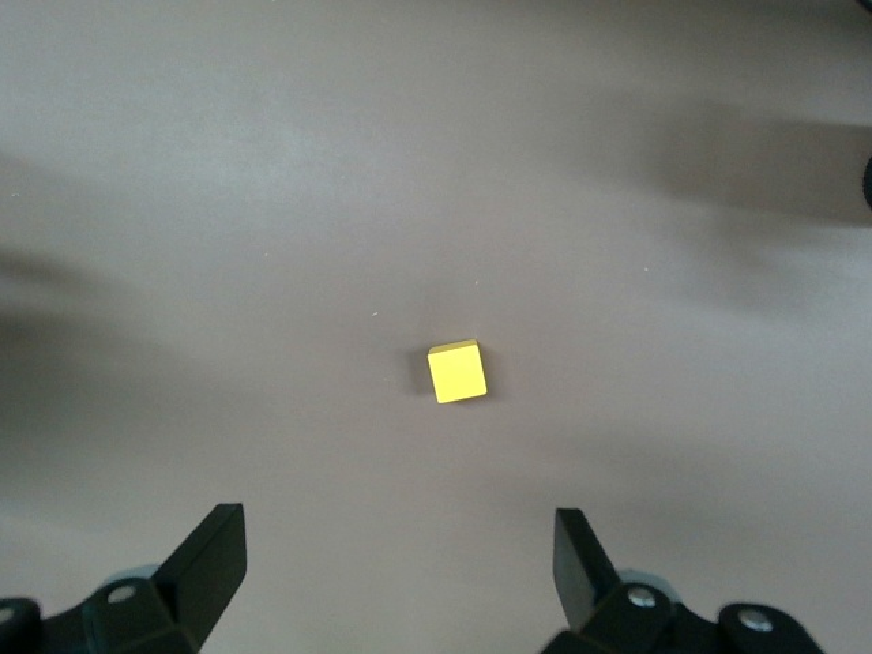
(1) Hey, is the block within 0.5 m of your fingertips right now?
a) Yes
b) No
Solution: a) Yes
